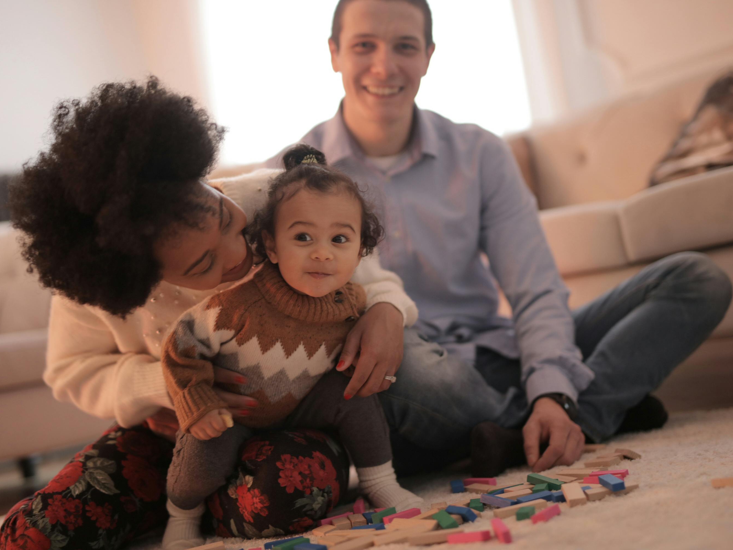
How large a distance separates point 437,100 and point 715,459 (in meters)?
3.32

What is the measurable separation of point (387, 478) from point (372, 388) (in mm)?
147

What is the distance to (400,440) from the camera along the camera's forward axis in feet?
3.86

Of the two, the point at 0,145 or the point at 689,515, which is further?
the point at 0,145

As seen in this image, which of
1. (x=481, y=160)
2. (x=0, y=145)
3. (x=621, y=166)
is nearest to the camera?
(x=481, y=160)

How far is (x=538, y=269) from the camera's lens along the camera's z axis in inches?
53.2

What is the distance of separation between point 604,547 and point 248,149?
402cm

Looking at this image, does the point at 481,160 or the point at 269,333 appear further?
the point at 481,160

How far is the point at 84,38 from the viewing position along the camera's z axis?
4.32 meters

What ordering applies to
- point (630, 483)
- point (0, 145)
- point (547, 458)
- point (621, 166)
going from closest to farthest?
1. point (630, 483)
2. point (547, 458)
3. point (621, 166)
4. point (0, 145)

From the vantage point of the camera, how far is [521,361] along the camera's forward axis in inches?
50.8

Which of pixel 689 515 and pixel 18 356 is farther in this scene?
pixel 18 356

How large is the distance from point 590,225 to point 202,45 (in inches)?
131

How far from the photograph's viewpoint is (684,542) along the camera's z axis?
602 millimetres

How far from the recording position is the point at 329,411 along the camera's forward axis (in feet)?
3.31

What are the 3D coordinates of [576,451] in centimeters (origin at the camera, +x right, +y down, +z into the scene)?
(34, 29, 108)

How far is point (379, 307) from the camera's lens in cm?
104

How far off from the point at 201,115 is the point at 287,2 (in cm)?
369

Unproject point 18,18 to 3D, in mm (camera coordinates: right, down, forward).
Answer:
(-2170, -1597, 4051)

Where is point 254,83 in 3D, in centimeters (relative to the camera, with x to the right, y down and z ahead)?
(-75, -128, 435)

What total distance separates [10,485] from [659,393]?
1.89 metres

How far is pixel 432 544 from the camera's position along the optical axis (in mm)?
740

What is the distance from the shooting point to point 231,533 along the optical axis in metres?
0.98
